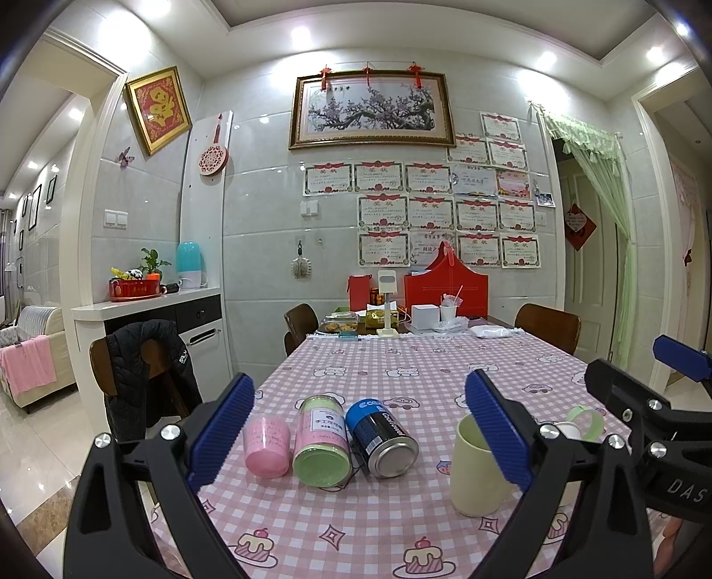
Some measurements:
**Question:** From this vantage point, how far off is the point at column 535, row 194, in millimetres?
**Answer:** approx. 1369 mm

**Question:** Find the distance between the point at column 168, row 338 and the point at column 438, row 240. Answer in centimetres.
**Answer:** approx. 139 cm

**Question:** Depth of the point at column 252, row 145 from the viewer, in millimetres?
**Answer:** approx. 1454 mm

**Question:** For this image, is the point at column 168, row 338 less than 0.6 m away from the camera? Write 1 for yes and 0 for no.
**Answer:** 0

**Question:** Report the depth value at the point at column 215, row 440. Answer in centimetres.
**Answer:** approx. 7 cm

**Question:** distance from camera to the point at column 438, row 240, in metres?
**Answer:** approx. 1.45 m

